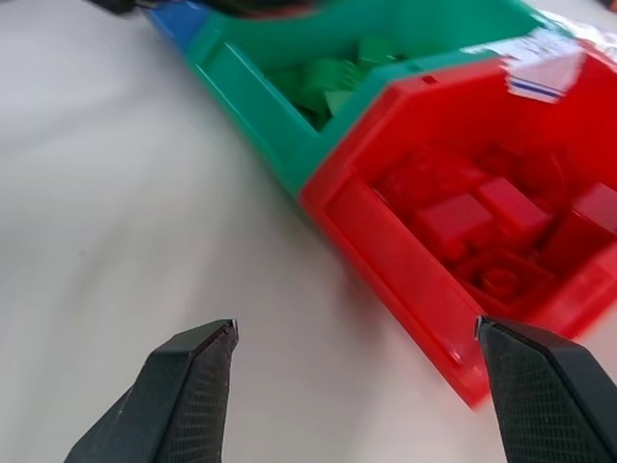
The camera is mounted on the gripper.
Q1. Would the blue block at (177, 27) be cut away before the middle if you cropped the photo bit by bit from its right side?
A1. no

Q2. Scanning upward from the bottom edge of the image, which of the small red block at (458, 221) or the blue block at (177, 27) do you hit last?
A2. the blue block

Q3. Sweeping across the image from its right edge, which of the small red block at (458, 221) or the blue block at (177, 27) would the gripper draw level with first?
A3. the small red block

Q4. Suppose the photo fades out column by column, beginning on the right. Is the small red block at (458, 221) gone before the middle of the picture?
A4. yes

